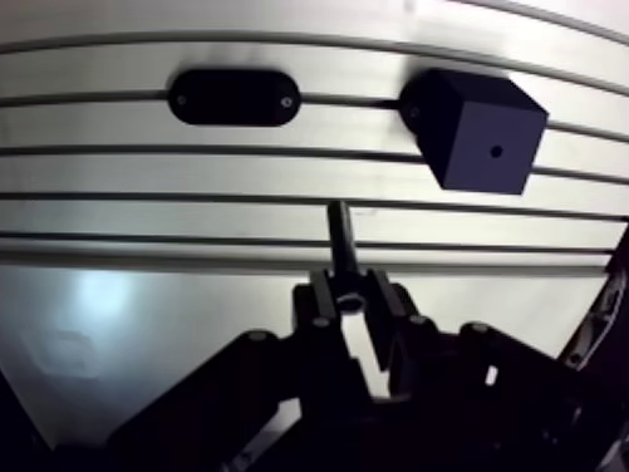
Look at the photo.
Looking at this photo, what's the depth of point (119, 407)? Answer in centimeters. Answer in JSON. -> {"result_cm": 61.0}
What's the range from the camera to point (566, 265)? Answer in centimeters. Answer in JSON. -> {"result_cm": 52.5}
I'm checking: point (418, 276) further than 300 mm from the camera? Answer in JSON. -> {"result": true}
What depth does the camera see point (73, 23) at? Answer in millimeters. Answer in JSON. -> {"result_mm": 312}
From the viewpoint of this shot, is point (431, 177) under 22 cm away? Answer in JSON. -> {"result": false}
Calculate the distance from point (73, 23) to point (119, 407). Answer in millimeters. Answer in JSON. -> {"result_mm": 515}
